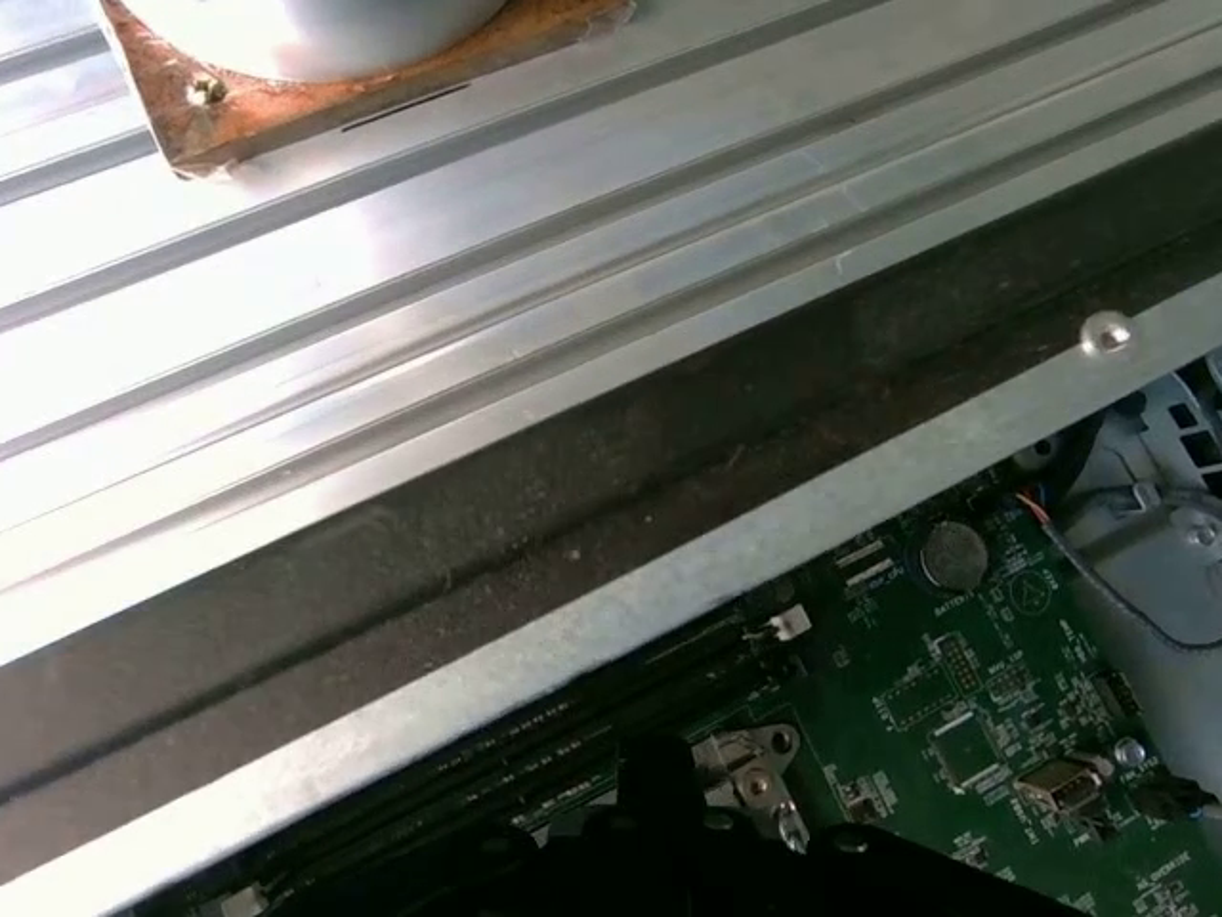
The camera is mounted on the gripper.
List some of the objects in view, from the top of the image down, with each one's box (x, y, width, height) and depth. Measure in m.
- copper-colored square plate: [101, 0, 533, 176], 0.233 m
- green circuit board: [750, 508, 472, 409], 0.206 m
- silver metal cylinder: [1113, 737, 35, 31], 0.206 m

